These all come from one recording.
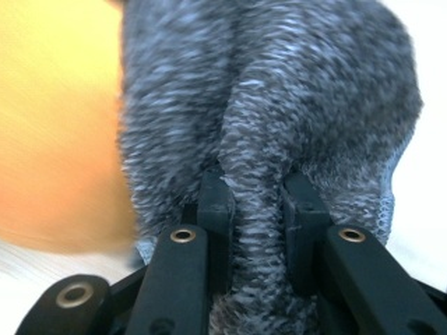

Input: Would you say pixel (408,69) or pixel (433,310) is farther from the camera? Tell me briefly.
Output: Pixel (408,69), I'd say.
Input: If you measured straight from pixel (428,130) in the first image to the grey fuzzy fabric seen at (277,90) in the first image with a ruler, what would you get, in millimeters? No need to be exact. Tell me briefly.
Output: Somewhere around 170 mm.
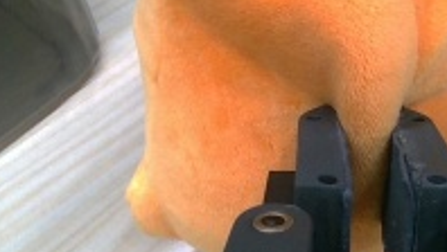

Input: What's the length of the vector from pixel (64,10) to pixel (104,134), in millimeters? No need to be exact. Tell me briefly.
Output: Close to 49 mm.
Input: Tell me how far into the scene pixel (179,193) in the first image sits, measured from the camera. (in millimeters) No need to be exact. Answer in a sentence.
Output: I'd estimate 96 mm.
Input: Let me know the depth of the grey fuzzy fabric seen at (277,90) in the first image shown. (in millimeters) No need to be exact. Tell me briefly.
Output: 85 mm.
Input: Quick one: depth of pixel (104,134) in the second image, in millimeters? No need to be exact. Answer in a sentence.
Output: The camera is 208 mm from pixel (104,134) in the second image.
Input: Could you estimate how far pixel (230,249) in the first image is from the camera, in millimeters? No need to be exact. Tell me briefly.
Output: Around 78 mm.
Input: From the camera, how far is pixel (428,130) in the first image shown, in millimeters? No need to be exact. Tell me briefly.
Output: Roughly 203 mm from the viewpoint.
